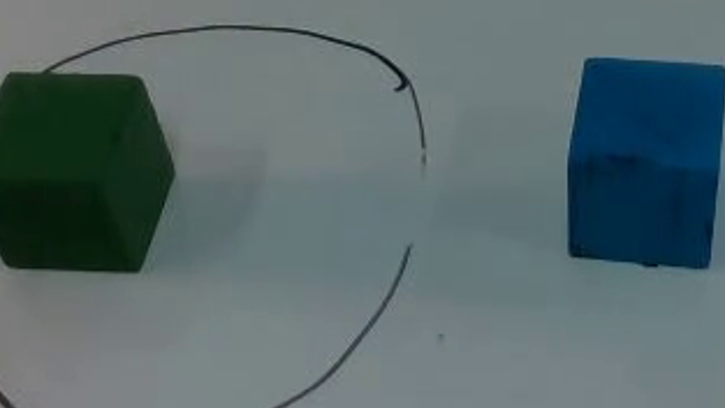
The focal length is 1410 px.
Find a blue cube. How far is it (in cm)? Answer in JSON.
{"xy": [649, 158], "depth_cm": 44.3}
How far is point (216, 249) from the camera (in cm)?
49.8
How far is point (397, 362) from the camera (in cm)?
45.9
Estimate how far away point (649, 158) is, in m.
0.443
